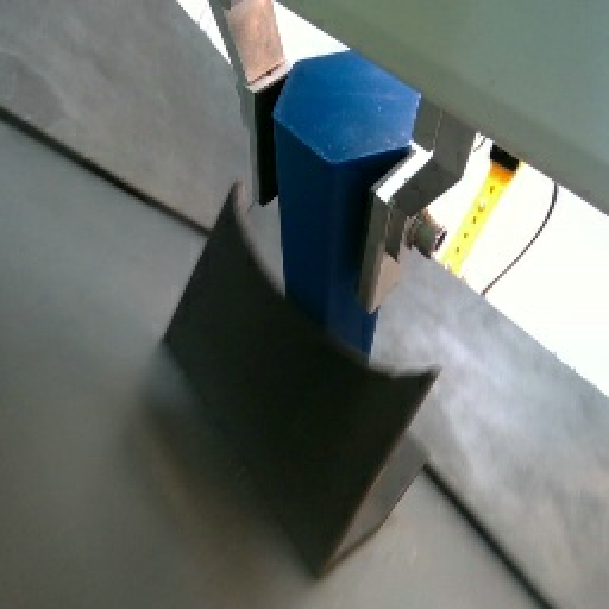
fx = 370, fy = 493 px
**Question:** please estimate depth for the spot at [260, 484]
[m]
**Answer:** 0.157m

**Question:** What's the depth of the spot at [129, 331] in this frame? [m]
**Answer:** 0.184m

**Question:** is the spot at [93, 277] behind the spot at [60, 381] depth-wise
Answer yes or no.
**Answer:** yes

